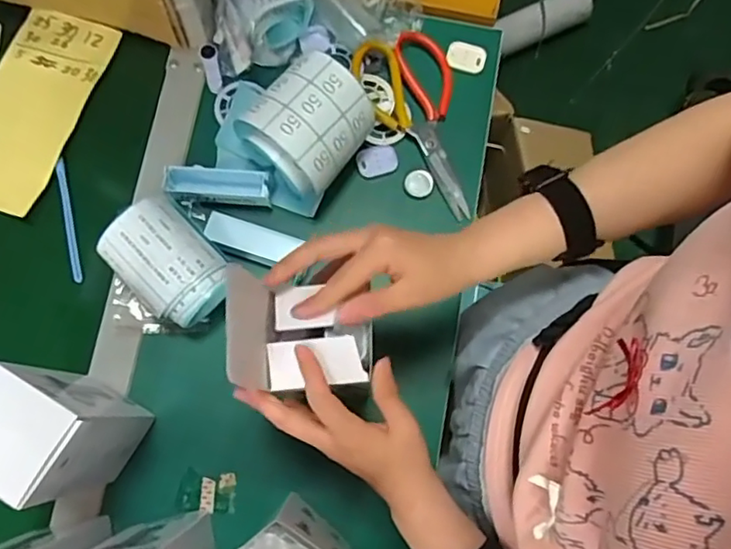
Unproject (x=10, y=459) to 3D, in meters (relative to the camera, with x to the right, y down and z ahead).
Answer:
(-0.231, 0.121, 0.368)

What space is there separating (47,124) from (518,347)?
0.511 metres

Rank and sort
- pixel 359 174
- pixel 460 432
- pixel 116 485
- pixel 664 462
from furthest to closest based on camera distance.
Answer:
pixel 359 174 → pixel 116 485 → pixel 460 432 → pixel 664 462

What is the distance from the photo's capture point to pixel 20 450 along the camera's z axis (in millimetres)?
370

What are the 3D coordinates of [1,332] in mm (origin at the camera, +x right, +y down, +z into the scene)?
(-459, 74, 728)

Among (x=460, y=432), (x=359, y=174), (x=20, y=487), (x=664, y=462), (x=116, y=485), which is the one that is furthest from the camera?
(x=359, y=174)

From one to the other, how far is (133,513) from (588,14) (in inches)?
56.82

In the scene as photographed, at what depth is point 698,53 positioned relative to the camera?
60.41 inches

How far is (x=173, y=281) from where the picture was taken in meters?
0.501

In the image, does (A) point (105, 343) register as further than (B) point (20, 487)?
Yes

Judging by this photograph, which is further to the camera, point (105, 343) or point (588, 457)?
point (105, 343)

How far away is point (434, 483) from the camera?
0.396 meters

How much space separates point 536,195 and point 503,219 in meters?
0.028

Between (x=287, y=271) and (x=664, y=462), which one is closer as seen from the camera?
(x=664, y=462)

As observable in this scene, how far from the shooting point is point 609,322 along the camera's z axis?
342 mm

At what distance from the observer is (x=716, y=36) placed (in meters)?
1.549

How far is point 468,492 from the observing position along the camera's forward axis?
1.431ft

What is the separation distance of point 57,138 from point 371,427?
0.450 m

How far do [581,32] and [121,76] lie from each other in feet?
3.992

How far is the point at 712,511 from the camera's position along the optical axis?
0.685ft

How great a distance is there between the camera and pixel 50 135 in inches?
23.76

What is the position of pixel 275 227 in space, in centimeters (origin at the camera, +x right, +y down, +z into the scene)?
(-8.8, -4.3, 57.5)

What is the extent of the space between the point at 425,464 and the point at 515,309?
14.8 centimetres
